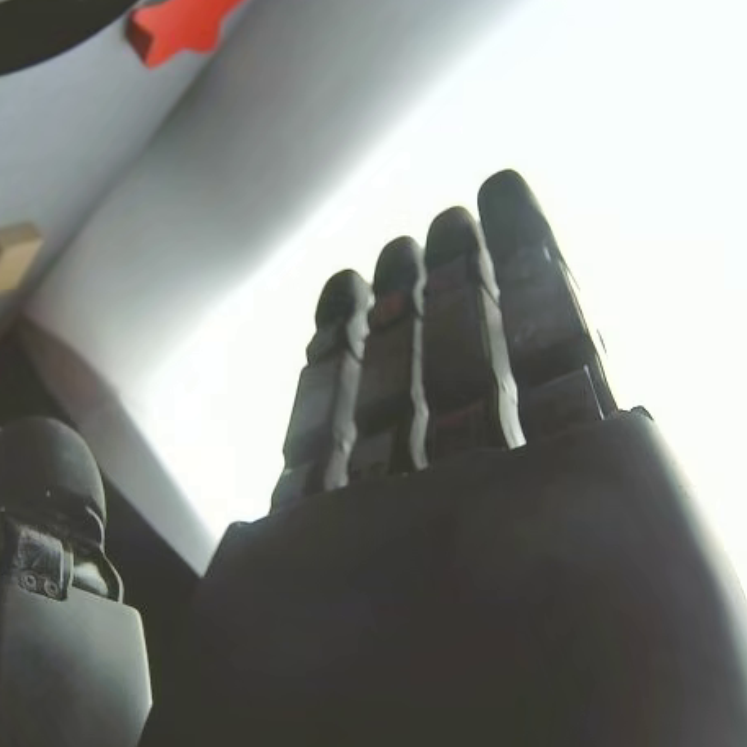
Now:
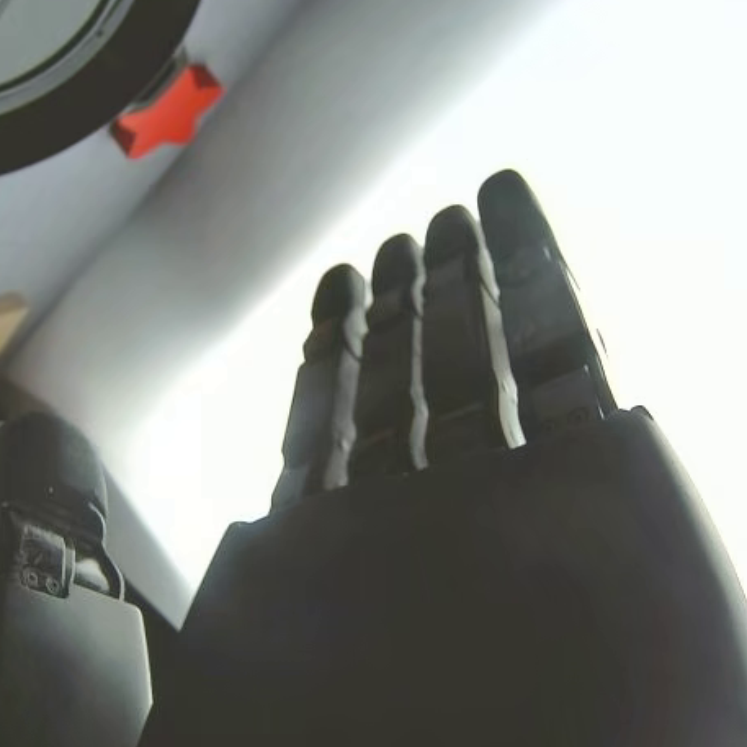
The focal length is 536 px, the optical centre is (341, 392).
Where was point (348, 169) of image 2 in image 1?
[392, 82]
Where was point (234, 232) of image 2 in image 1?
[262, 158]
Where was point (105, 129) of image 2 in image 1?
[118, 27]
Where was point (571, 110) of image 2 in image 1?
[656, 12]
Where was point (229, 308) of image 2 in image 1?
[255, 243]
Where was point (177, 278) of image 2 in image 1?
[200, 210]
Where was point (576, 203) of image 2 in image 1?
[653, 125]
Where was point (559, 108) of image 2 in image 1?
[643, 10]
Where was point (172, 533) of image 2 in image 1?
[195, 479]
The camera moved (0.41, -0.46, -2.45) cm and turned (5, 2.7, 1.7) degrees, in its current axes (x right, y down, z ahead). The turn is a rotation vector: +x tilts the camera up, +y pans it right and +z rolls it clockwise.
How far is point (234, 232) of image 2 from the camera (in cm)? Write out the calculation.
Same point in image 1: (262, 158)
Lens distortion: small
Without the rotation = (262, 158) rotated by (-5, -2.7, -1.7) degrees = (233, 213)
Parallax in y = 213 − 232 = -19 px
Pixels from centre = 213 − 392 = -179 px
Depth = (focal length × move down − pixels from centre × move ahead) ÷ parallax = (536 × (-0.46) − (-179) × (-2.45)) ÷ (-19) = (-246.56 − 438.55) ÷ (-19) = -685.11 ÷ (-19) = 36.1 cm
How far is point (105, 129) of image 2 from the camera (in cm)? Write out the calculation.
Same point in image 1: (118, 27)
Lens distortion: small
Without the rotation = (118, 27) rotated by (-5, -2.7, -1.7) degrees = (91, 92)
Parallax in y = 92 − 129 = -37 px
Pixels from centre = 92 − 392 = -300 px
Depth = (focal length × move down − pixels from centre × move ahead) ÷ parallax = (536 × (-0.46) − (-300) × (-2.45)) ÷ (-37) = (-246.56 − 735) ÷ (-37) = -981.56 ÷ (-37) = 26.5 cm
